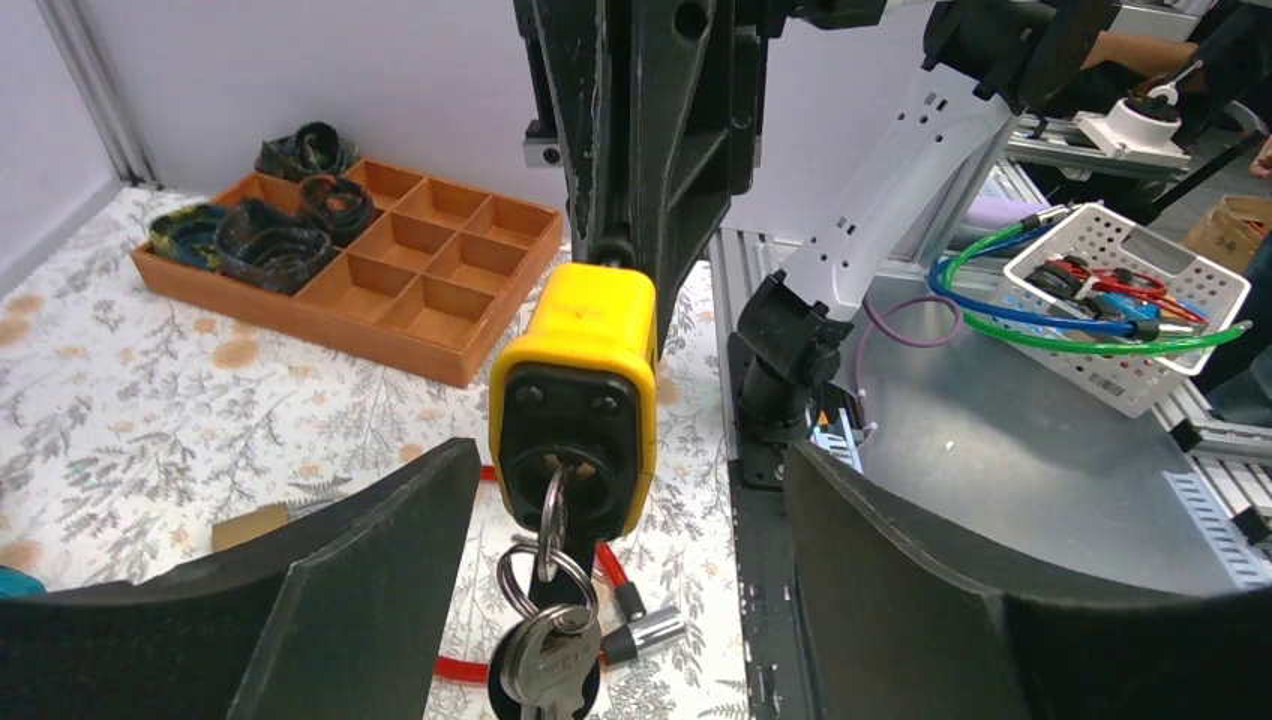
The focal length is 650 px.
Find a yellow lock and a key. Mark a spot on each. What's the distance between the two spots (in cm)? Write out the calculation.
Yellow lock: pixel (572, 375), depth ≈ 10.5 cm
Key: pixel (549, 663), depth ≈ 9.3 cm
Difference in the image plane ≈ 4.2 cm
Depth difference = 10.5 − 9.3 = 1.2 cm
Distance = √(difference in the image plane² + depth difference²) = √(4.2² + 1.2²) = 4.4 cm
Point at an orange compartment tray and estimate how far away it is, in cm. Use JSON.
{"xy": [413, 300], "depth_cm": 64.6}
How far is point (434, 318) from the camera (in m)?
0.664
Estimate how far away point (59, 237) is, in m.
0.679
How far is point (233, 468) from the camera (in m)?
0.519
